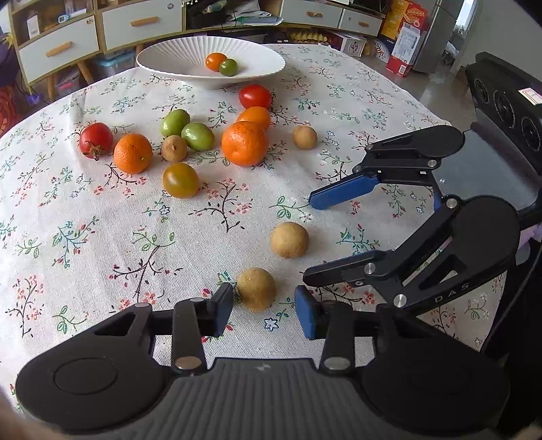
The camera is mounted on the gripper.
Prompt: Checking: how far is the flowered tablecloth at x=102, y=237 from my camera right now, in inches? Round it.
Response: 7 in

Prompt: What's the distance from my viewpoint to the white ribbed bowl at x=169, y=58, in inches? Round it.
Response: 12 in

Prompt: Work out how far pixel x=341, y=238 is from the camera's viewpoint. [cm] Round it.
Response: 20 cm

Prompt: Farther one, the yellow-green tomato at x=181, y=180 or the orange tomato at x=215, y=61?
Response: the orange tomato

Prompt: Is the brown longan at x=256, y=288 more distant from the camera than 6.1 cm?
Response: yes

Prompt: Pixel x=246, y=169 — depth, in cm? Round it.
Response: 23 cm

